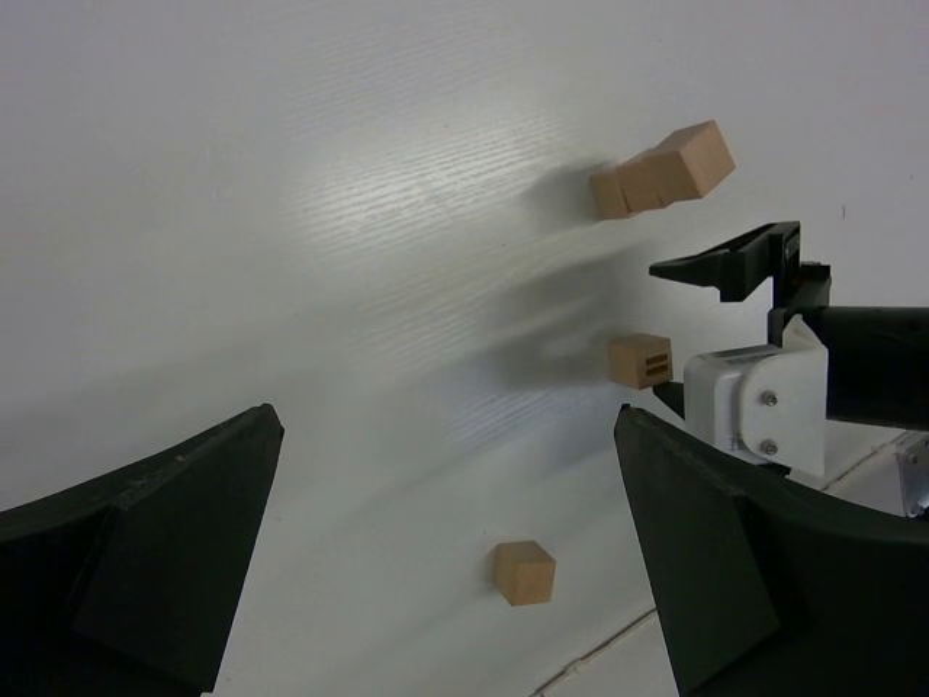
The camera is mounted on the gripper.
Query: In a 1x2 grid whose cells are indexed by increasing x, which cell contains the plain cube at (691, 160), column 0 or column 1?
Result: column 1
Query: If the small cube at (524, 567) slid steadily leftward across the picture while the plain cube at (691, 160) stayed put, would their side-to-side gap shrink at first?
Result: no
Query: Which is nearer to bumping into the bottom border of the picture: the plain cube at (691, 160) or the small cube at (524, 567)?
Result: the small cube
